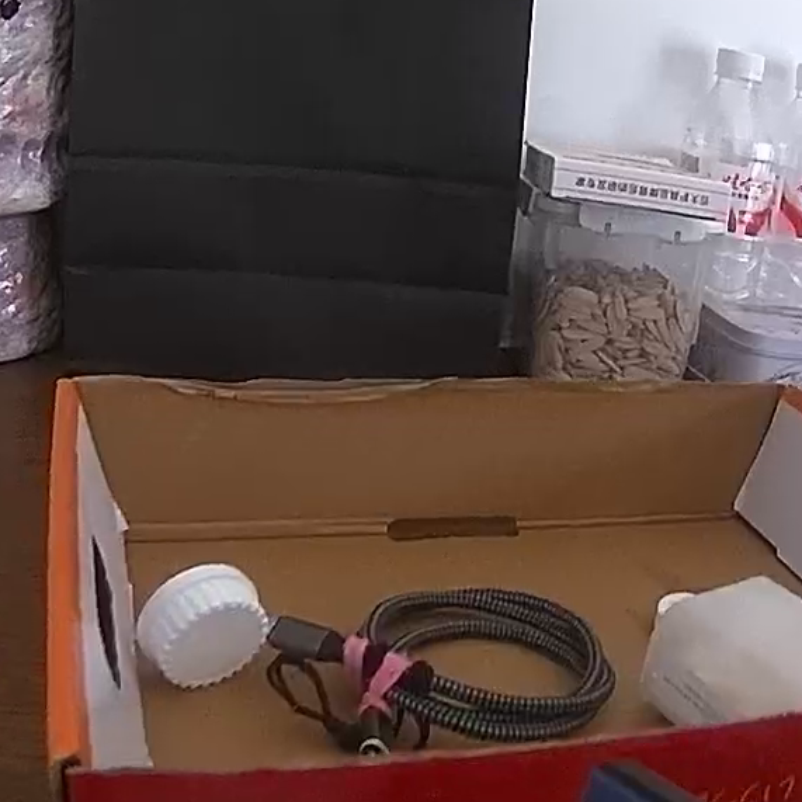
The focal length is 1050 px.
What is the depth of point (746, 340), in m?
0.57
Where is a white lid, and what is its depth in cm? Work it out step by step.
Pixel: (204, 624)
Edges: (151, 663), (255, 586)
Span in pixels = √((255 - 151)² + (663 - 586)²) = 129 px
Actual span ≈ 4.0 cm
Distance = focal length × actual span / span in pixels = 1050 × 4.0 / 129 = 32.6 cm
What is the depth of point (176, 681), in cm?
32.8
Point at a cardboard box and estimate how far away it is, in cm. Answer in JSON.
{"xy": [344, 496], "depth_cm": 43.1}
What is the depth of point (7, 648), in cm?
35.9
